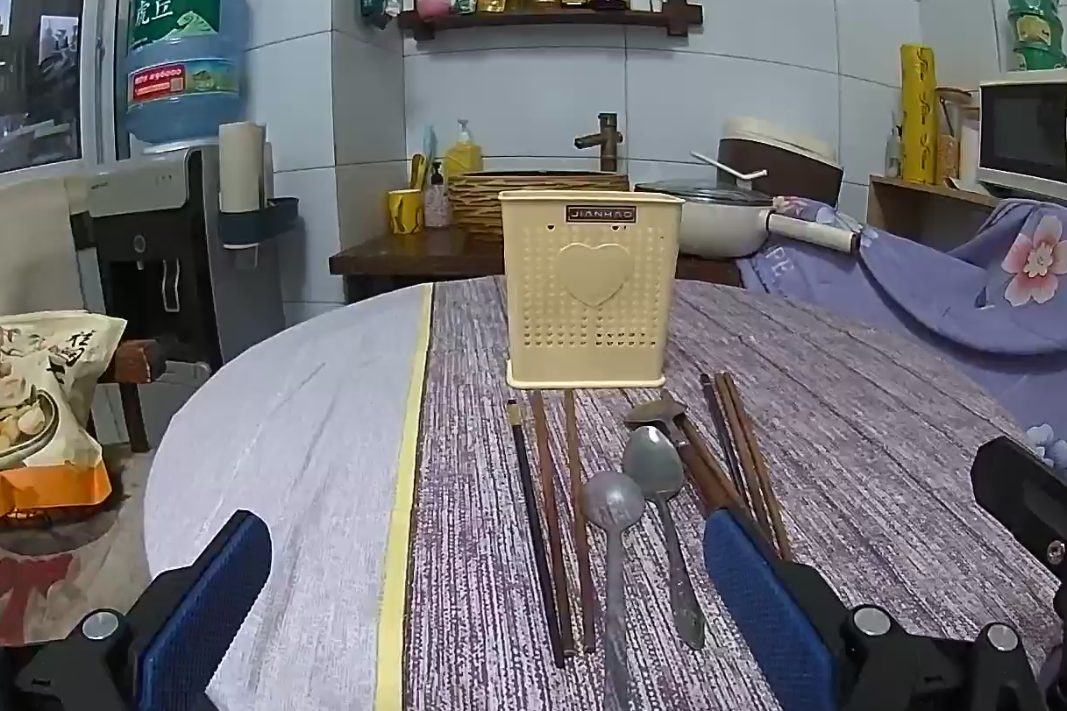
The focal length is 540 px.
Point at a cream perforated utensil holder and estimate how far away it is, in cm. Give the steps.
Location: (588, 259)
Edges: (508, 289), (672, 289)
Span in the image = 672 - 508 = 164 px
Real span: about 12.9 cm
Distance = focal length * real span / span in the image = 540 * 12.9 / 164 = 42.5 cm
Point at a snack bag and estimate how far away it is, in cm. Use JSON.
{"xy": [39, 366], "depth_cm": 42.2}
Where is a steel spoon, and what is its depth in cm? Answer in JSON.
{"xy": [652, 461], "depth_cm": 29.9}
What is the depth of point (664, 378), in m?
0.44
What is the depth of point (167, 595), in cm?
7.3
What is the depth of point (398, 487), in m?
0.31
